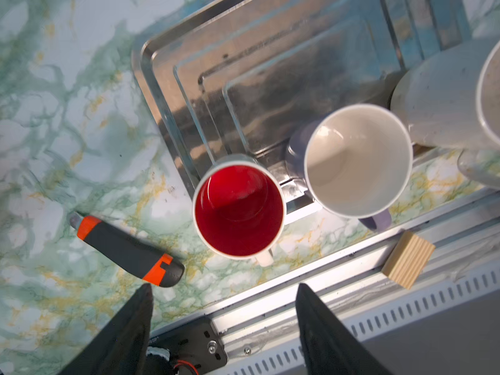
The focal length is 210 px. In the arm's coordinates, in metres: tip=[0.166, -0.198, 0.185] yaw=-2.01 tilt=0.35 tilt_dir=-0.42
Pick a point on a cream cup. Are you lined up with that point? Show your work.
Cream cup: pixel (442, 107)
Where the gripper would land: (220, 201)
Gap right in the picture ≈ 0.191 m
Gap up in the picture ≈ 0.095 m
Picture right, in the arm's axes = (cos(yaw), sin(yaw)) = (cos(-2.01), sin(-2.01)) = (-0.425, -0.905)
Picture up, in the arm's axes = (-sin(yaw), cos(yaw)) = (0.905, -0.425)
Move = gap right × picture right + gap up × picture up = 0.191 × (-0.425, -0.905) + 0.095 × (0.905, -0.425) = (0.005, -0.213) m
Goal = tip + move = (0.166, -0.198) + (0.005, -0.213) = (0.171, -0.411) m
Length of the move = √(0.005² + (-0.213)²) = 0.213 m
Lined up (within 0.02 m)? 0.213 ≥ 0.02, so no
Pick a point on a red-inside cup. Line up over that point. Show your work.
Red-inside cup: pixel (239, 211)
Where the gripper would land: (220, 201)
Gap right in the picture ≈ 0.024 m
Gap up in the picture ≈ -0.012 m
Picture right, in the arm's axes = (cos(yaw), sin(yaw)) = (cos(-2.01), sin(-2.01)) = (-0.425, -0.905)
Picture up, in the arm's axes = (-sin(yaw), cos(yaw)) = (0.905, -0.425)
Move = gap right × picture right + gap up × picture up = 0.024 × (-0.425, -0.905) + (-0.012) × (0.905, -0.425) = (-0.021, -0.017) m
Goal = tip + move = (0.166, -0.198) + (-0.021, -0.017) = (0.145, -0.215) m
Length of the move = √((-0.021)² + (-0.017)²) = 0.027 m
Lined up to begin with (within 0.02 m)? 0.027 ≥ 0.02, so no
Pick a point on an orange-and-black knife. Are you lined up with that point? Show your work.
Orange-and-black knife: pixel (131, 252)
Where the gripper would land: (220, 201)
Gap right in the picture ≈ -0.114 m
Gap up in the picture ≈ -0.060 m
Picture right, in the arm's axes = (cos(yaw), sin(yaw)) = (cos(-2.01), sin(-2.01)) = (-0.425, -0.905)
Picture up, in the arm's axes = (-sin(yaw), cos(yaw)) = (0.905, -0.425)
Move = gap right × picture right + gap up × picture up = -0.114 × (-0.425, -0.905) + (-0.060) × (0.905, -0.425) = (-0.006, 0.129) m
Goal = tip + move = (0.166, -0.198) + (-0.006, 0.129) = (0.160, -0.069) m
Length of the move = √((-0.006)² + 0.129²) = 0.129 m
Lined up (within 0.02 m)? 0.129 ≥ 0.02, so no
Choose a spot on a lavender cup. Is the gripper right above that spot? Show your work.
Lavender cup: pixel (357, 160)
Where the gripper would land: (220, 201)
Gap right in the picture ≈ 0.149 m
Gap up in the picture ≈ 0.050 m
Picture right, in the arm's axes = (cos(yaw), sin(yaw)) = (cos(-2.01), sin(-2.01)) = (-0.425, -0.905)
Picture up, in the arm's axes = (-sin(yaw), cos(yaw)) = (0.905, -0.425)
Move = gap right × picture right + gap up × picture up = 0.149 × (-0.425, -0.905) + 0.050 × (0.905, -0.425) = (-0.018, -0.156) m
Goal = tip + move = (0.166, -0.198) + (-0.018, -0.156) = (0.148, -0.354) m
Length of the move = √((-0.018)² + (-0.156)²) = 0.157 m
Lined up (within 0.02 m)? 0.157 ≥ 0.02, so no
